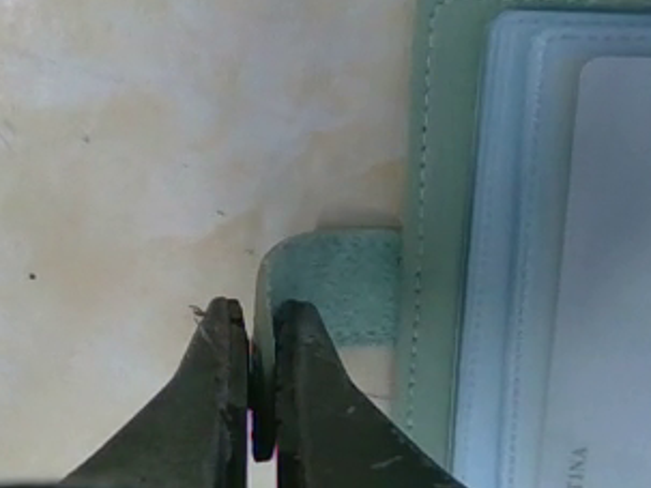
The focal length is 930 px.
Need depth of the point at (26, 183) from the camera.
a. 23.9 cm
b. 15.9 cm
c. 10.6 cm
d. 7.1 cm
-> b. 15.9 cm
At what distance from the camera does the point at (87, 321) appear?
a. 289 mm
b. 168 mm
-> b. 168 mm
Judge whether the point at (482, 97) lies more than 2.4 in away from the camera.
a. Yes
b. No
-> a. Yes
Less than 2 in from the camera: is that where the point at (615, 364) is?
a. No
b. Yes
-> a. No
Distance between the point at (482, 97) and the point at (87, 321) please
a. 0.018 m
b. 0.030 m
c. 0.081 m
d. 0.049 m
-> c. 0.081 m
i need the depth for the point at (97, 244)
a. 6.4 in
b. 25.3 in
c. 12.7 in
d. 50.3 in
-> a. 6.4 in
